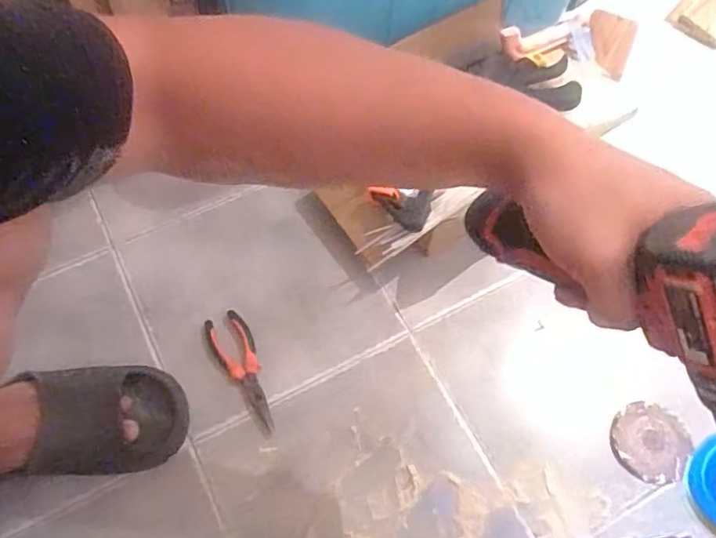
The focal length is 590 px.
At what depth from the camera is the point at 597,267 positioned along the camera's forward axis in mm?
307

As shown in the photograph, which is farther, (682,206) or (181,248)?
(181,248)

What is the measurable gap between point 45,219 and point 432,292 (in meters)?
0.511

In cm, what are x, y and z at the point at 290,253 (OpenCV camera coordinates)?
(-9.3, -2.1, 80.6)

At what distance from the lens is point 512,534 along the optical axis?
65.7 centimetres

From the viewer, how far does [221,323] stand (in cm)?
75.9

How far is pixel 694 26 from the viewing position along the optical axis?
3.319 feet

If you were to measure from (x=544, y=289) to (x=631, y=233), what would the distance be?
49.5cm

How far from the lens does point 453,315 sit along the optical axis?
2.563 ft

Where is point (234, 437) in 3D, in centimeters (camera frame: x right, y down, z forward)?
(-14.6, 19.9, 69.8)

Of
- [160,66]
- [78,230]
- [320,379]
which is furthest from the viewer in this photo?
[78,230]

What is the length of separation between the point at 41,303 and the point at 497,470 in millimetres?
621

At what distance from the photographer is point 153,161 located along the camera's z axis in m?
0.335

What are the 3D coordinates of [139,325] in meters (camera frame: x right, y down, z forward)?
(-0.283, 0.072, 0.762)

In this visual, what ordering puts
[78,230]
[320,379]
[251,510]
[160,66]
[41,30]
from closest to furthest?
1. [41,30]
2. [160,66]
3. [251,510]
4. [320,379]
5. [78,230]

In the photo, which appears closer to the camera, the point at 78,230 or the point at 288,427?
the point at 288,427

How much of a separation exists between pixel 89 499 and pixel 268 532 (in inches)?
8.15

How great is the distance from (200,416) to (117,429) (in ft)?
0.303

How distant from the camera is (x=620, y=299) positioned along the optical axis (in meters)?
0.312

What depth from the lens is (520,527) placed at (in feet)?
2.168

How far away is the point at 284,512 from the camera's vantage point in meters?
0.665

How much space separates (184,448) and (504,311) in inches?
17.15

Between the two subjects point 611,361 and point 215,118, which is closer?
point 215,118
